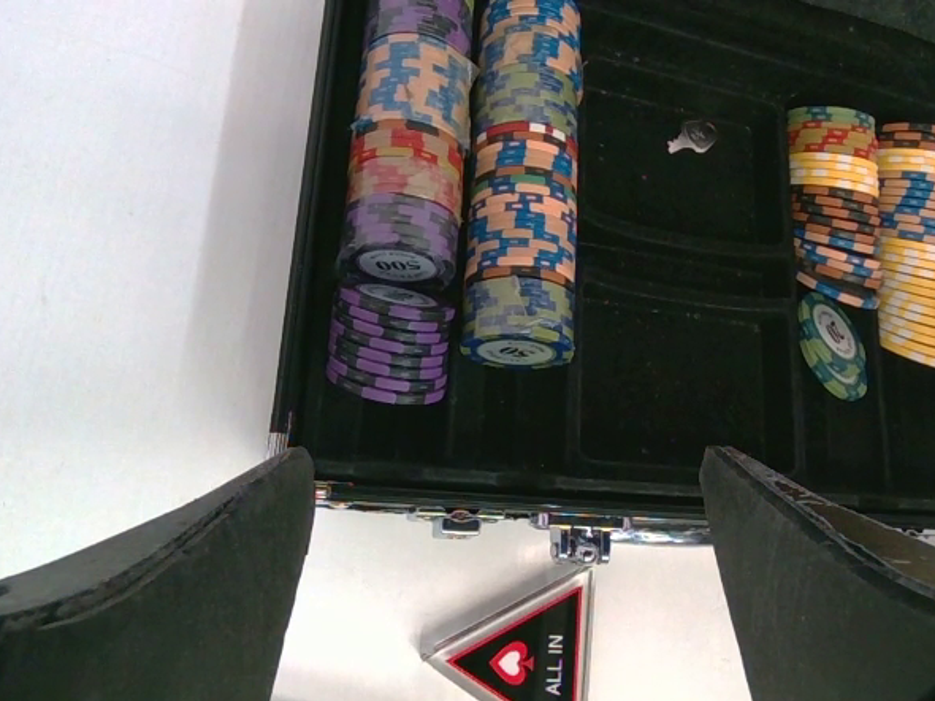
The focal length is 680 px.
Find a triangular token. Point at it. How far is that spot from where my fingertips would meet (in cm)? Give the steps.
Where the fingertips would meet: at (508, 465), depth: about 14.9 cm
Triangular token: at (514, 658), depth: about 24.2 cm
Forward = object depth - fingertip depth = 24.2 - 14.9 = 9.3 cm
Right of the fingertips: about 0.1 cm
Down from the fingertips: about 8.0 cm
Total distance = sqrt(forward^2 + right^2 + down^2) = sqrt(9.3^2 + 0.1^2 + 8.0^2) = 12.3 cm
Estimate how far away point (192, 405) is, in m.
0.231
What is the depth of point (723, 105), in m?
0.306
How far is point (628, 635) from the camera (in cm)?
26.3
